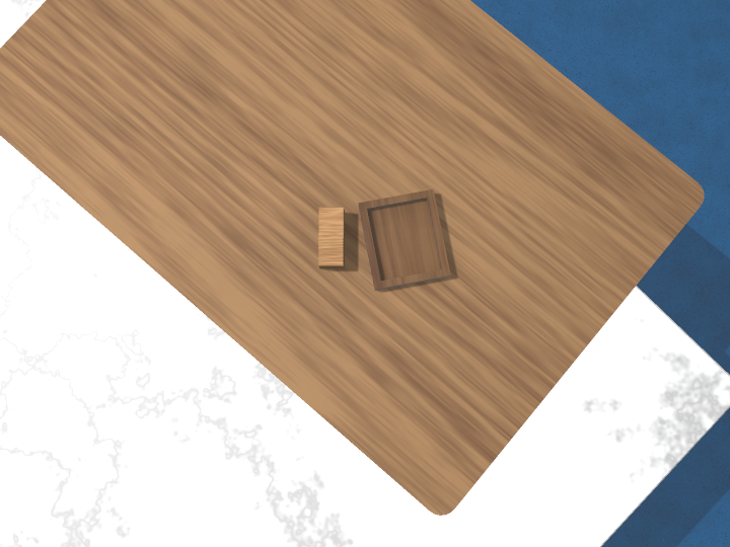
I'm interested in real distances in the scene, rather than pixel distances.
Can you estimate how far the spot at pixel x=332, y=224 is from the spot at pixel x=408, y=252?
2.9in.
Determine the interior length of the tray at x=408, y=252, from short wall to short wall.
2.6in.
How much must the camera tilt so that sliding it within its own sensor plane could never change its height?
6 deg.
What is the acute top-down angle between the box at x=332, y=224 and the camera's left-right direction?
90 deg.
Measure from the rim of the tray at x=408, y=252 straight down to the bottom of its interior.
0.3in.
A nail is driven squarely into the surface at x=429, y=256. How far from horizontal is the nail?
90 deg.
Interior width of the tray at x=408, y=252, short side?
2.2in.
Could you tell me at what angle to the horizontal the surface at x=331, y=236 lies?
0 deg.
